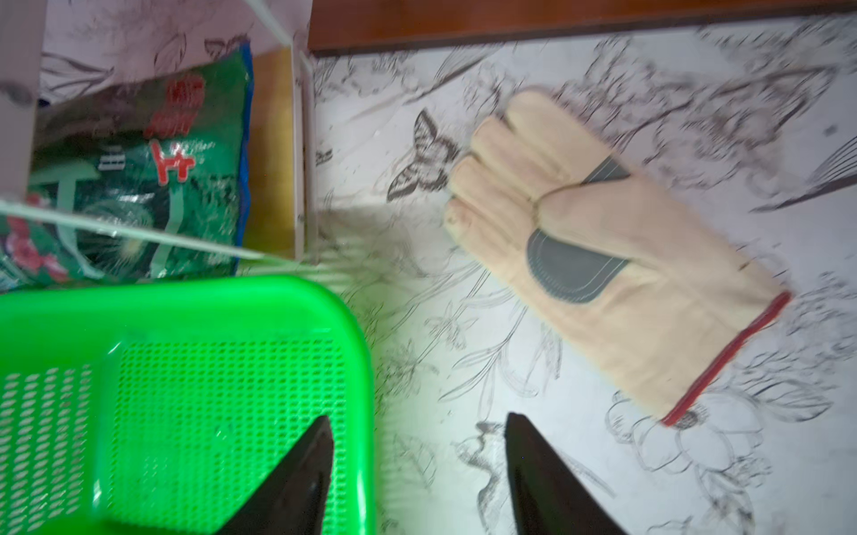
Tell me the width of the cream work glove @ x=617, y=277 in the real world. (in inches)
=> roughly 5.2in
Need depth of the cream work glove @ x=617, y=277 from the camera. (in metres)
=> It's about 0.235m away.
